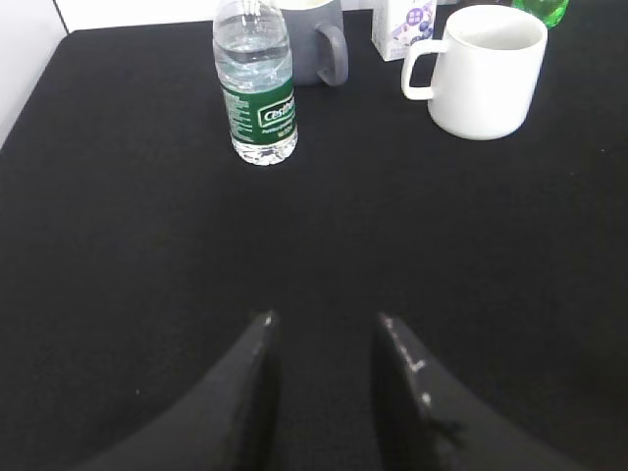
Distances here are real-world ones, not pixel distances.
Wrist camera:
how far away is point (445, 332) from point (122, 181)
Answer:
0.284 metres
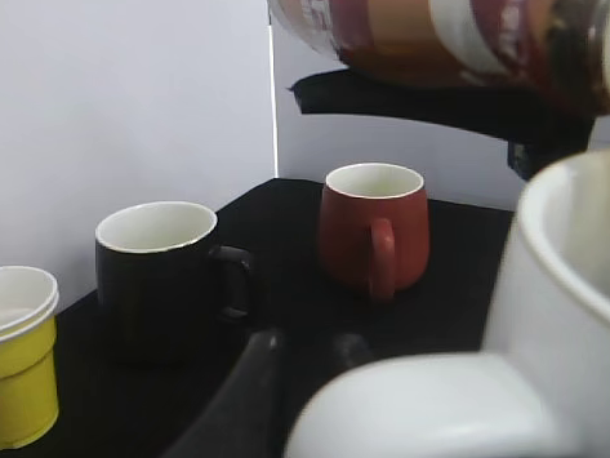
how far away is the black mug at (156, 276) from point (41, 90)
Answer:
0.161 metres
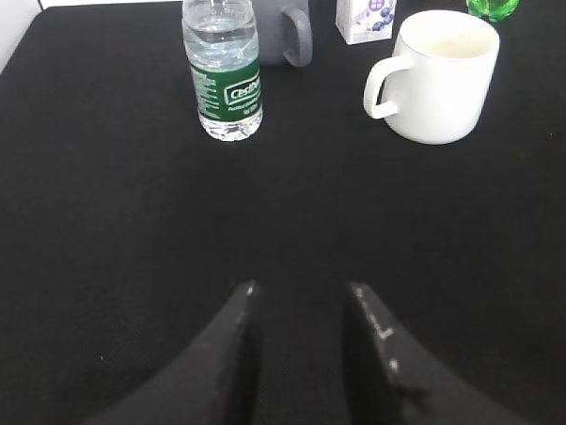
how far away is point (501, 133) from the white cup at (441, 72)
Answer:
0.100 metres
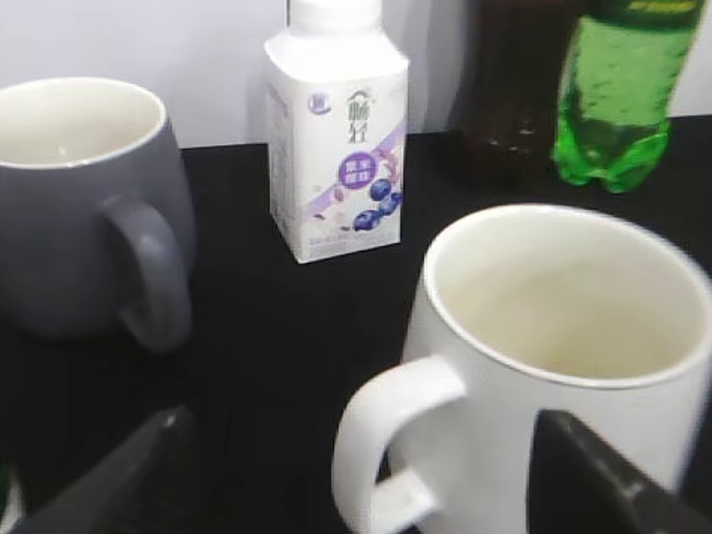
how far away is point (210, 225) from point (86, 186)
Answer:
0.113 metres
